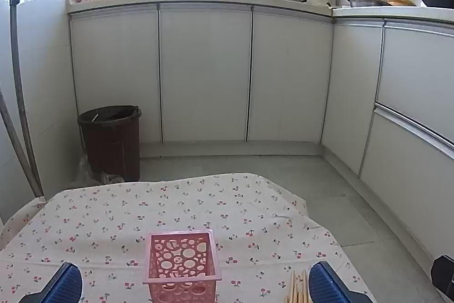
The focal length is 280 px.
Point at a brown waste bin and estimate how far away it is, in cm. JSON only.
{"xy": [112, 141], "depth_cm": 99.1}
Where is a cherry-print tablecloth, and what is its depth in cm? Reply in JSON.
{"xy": [115, 227], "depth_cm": 47.4}
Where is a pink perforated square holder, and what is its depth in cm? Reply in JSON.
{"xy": [182, 280], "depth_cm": 25.9}
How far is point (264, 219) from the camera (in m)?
0.490
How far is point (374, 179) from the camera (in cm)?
90.8
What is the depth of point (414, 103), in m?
0.645
